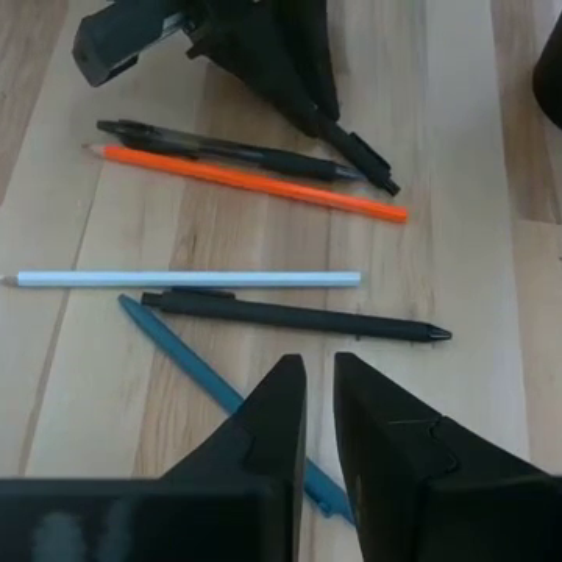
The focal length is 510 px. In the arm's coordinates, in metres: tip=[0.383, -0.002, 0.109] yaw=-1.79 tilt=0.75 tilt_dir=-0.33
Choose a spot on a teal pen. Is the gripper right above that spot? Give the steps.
Teal pen: at (222, 398)
Spot straight below the gripper: (265, 430)
Gap right in the picture ≈ -0.019 m
Gap up in the picture ≈ 0.013 m
Picture right, in the arm's axes = (cos(yaw), sin(yaw)) = (cos(-1.79), sin(-1.79)) = (-0.217, -0.976)
Picture up, in the arm's axes = (-sin(yaw), cos(yaw)) = (0.976, -0.217)
Move = gap right * picture right + gap up * picture up = -0.019 * (-0.217, -0.976) + 0.013 * (0.976, -0.217) = (0.017, 0.016) m
Goal = tip + move = (0.383, -0.002) + (0.017, 0.016) = (0.400, 0.014) m
Length of the move = sqrt(0.017^2 + 0.016^2) = 0.023 m
Lined up (within 0.02 m)? 0.023 >= 0.02, so no
